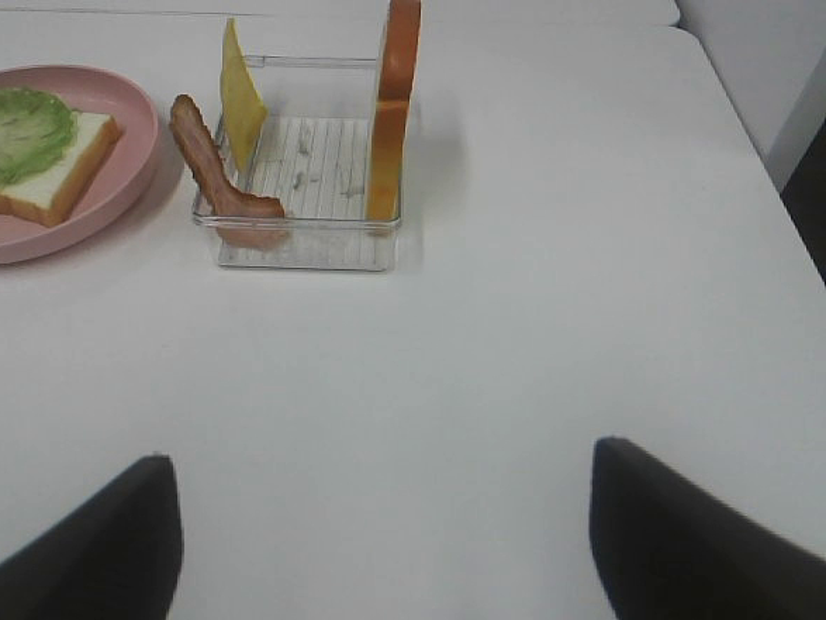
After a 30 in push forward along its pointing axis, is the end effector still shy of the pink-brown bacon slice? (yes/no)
no

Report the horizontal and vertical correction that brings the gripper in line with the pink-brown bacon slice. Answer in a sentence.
Move 4.2 in to the left and 0.7 in up to align with the pink-brown bacon slice.

